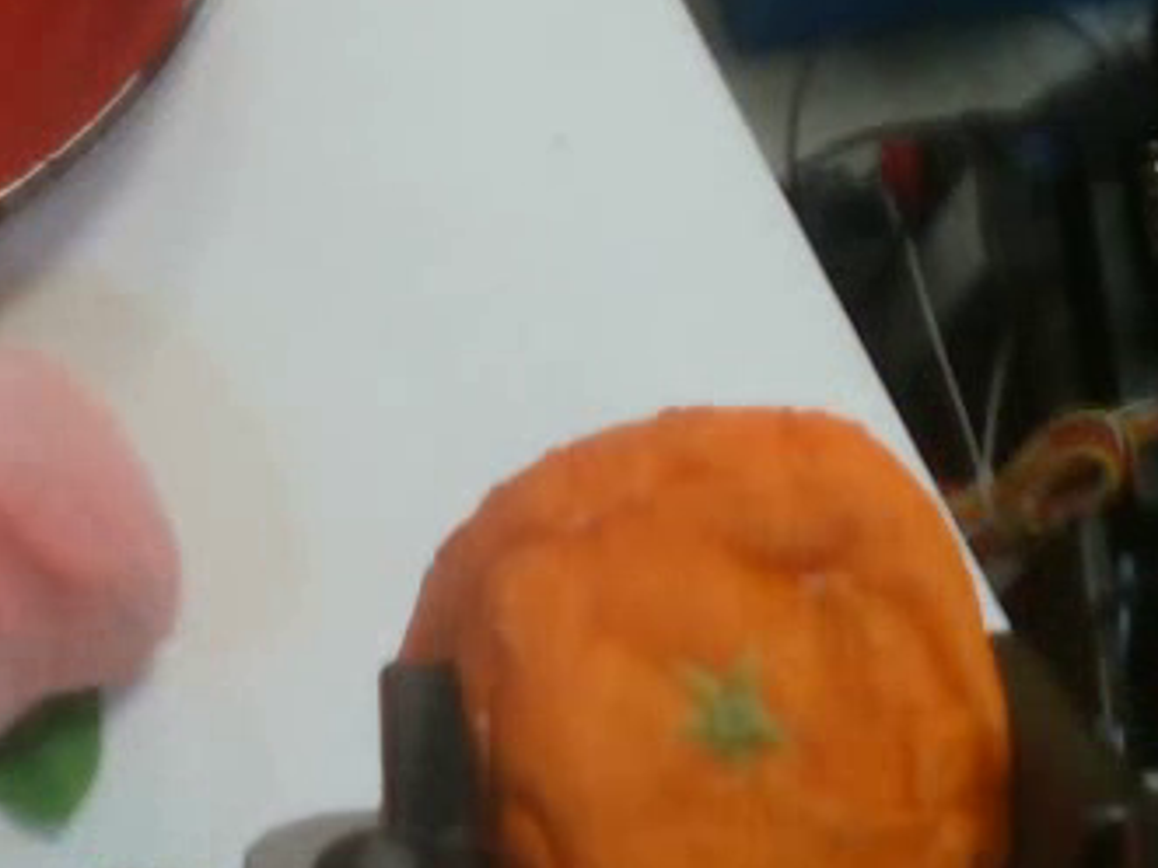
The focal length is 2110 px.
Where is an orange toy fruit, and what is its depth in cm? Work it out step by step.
Location: (708, 624)
Opposite edges: (491, 812), (983, 641)
Span in pixels = sqrt((983 - 491)^2 + (812 - 641)^2) = 521 px
Real span ≈ 4.2 cm
Distance from the camera = focal length * real span / span in pixels = 2110 * 4.2 / 521 = 17.0 cm
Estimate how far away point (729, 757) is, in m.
0.160
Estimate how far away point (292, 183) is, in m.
0.435
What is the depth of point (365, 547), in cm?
40.0
